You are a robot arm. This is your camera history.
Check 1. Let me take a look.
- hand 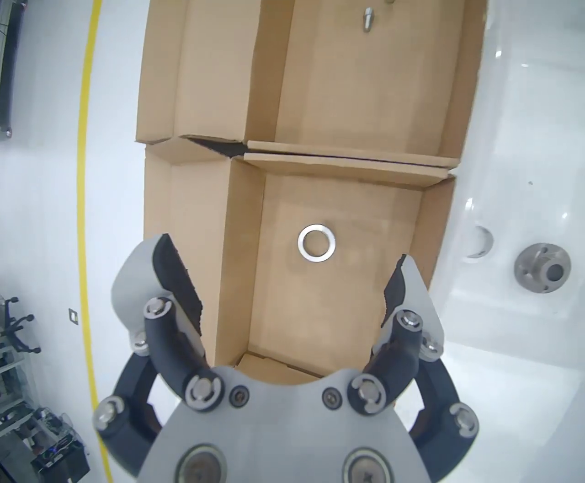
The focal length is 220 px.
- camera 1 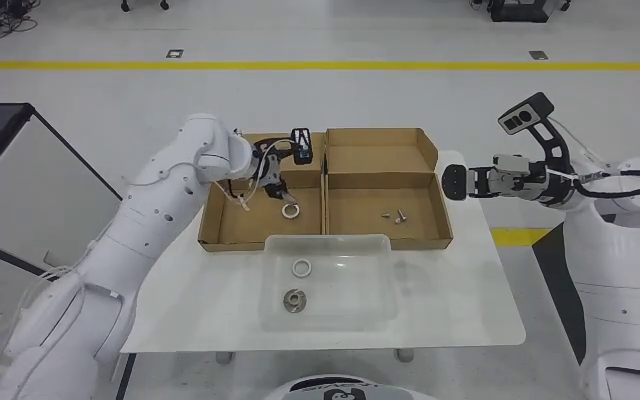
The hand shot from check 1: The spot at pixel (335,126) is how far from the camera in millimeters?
Maybe 270 millimetres.

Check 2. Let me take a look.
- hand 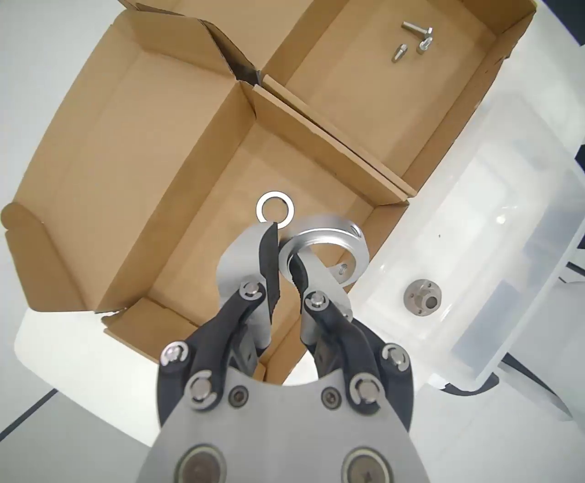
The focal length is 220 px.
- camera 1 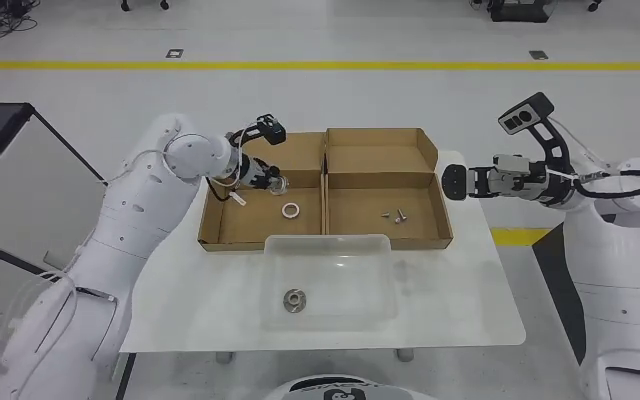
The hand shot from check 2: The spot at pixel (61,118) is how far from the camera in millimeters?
Close to 299 millimetres.

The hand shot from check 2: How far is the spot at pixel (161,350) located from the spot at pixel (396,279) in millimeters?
330 millimetres or so.

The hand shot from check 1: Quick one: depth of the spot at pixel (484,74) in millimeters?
The camera is 159 millimetres from the spot at pixel (484,74).

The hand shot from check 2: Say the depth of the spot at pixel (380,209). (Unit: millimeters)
Estimated at 289 millimetres.

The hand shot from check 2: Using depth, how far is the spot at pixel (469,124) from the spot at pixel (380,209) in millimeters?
Somewhere around 189 millimetres.

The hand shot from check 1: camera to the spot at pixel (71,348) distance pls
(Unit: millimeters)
Roughly 1791 millimetres.

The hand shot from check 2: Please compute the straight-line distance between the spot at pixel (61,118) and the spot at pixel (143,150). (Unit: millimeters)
~192 millimetres

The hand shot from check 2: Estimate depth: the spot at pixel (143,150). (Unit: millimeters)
The spot at pixel (143,150) sits about 251 millimetres away.

